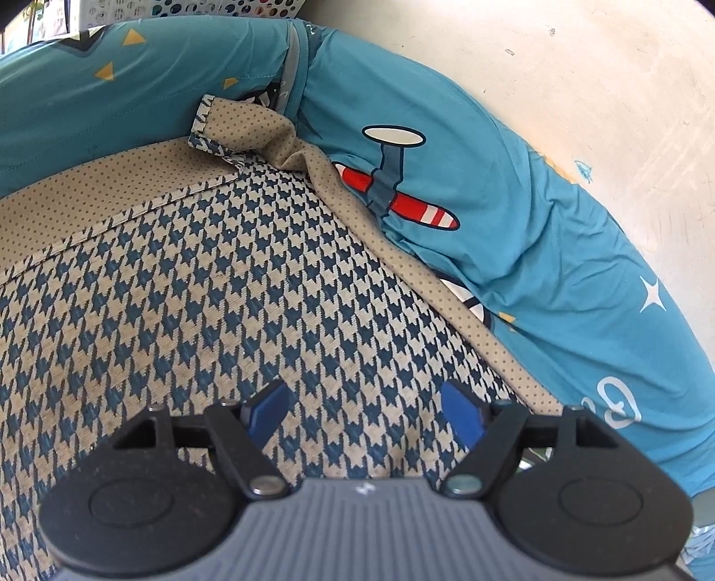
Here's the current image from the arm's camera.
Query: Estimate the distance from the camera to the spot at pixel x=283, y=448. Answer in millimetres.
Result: 212 millimeters.
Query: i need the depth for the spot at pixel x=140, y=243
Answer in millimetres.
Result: 240 millimeters.
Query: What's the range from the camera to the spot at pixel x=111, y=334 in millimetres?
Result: 193 millimeters.
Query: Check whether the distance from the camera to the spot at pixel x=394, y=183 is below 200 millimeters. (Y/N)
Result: N.
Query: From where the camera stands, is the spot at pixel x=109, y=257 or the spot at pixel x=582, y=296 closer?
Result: The spot at pixel x=109, y=257.
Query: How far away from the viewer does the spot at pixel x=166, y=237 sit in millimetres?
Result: 254 millimeters.
